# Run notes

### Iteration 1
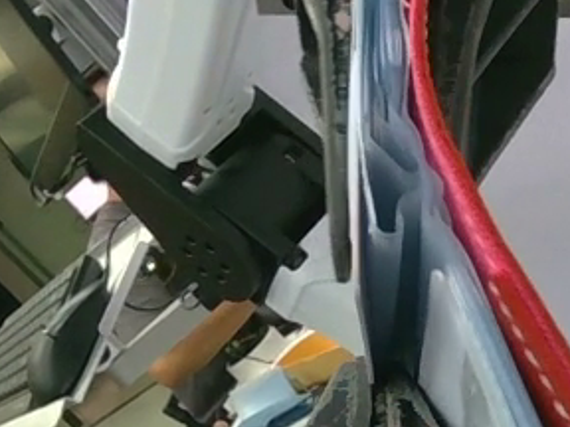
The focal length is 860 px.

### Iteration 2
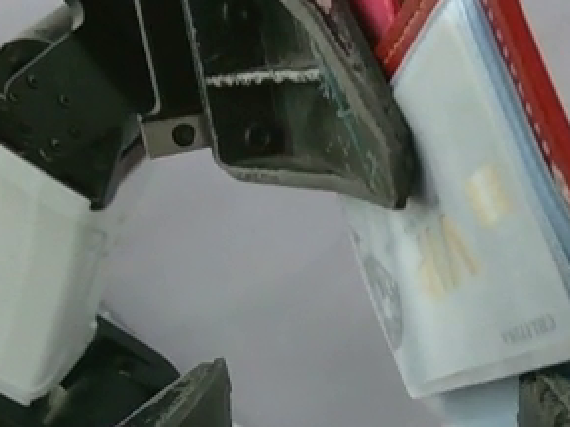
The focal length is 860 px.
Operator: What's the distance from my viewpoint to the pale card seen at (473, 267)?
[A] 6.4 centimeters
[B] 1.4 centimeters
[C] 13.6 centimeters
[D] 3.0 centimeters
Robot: [C] 13.6 centimeters
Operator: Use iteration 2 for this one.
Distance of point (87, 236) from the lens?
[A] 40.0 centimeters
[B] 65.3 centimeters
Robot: [A] 40.0 centimeters
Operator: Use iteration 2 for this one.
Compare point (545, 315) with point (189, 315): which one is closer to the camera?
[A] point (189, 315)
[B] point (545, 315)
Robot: [B] point (545, 315)
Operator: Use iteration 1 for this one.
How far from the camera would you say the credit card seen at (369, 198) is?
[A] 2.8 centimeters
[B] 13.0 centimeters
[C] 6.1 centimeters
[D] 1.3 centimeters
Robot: [B] 13.0 centimeters
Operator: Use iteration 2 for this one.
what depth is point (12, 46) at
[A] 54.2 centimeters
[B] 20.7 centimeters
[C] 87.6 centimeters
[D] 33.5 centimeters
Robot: [D] 33.5 centimeters
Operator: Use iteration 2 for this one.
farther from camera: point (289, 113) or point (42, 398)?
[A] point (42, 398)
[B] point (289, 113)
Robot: [A] point (42, 398)
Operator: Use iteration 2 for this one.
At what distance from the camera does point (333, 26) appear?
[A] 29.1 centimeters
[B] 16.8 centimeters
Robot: [B] 16.8 centimeters
